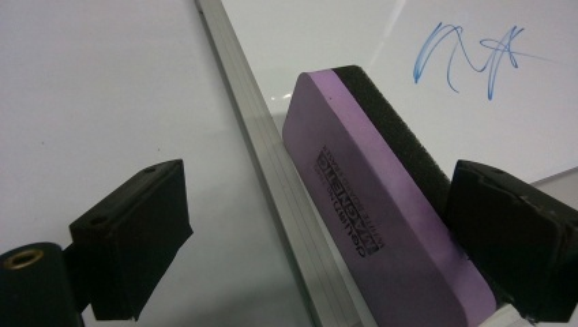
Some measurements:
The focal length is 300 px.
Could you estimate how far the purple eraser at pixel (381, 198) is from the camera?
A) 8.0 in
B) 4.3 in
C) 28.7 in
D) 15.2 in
B
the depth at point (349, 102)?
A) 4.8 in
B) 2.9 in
A
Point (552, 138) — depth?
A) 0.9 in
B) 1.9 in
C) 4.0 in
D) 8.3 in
D
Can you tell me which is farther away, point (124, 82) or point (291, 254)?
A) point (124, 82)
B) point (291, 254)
A
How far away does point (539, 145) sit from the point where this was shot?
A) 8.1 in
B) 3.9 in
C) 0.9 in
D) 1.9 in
A
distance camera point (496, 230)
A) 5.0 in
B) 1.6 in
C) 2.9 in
C
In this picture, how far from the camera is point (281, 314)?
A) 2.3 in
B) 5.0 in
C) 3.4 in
B
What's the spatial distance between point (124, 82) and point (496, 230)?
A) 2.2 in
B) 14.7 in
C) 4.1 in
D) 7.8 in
D
